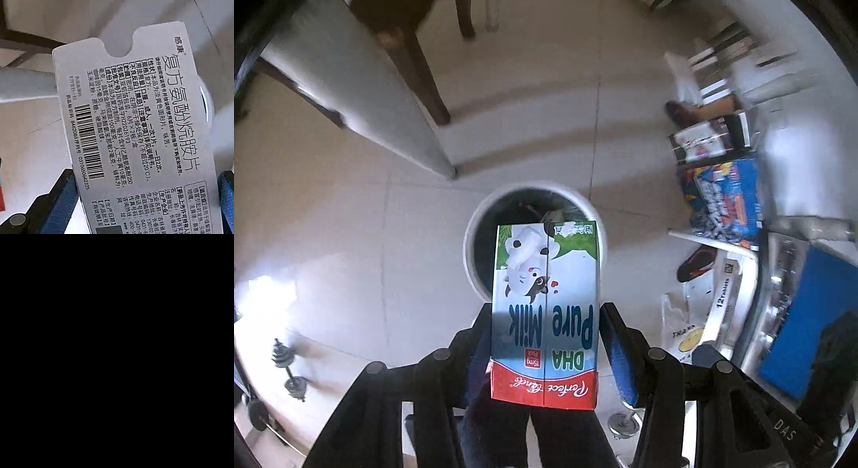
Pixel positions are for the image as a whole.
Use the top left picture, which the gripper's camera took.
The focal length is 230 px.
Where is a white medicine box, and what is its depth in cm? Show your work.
Location: (140, 154)
Edge pixels: (74, 173), (210, 144)
Size in the image = sqrt((210 - 74)**2 + (173 - 144)**2) = 139 px
Actual size ~ 6.7 cm
Depth = focal length * actual size / size in the image = 230 * 6.7 / 139 = 11.1 cm
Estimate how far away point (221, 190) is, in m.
0.102
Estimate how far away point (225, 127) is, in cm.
66.2
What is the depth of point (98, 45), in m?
0.109
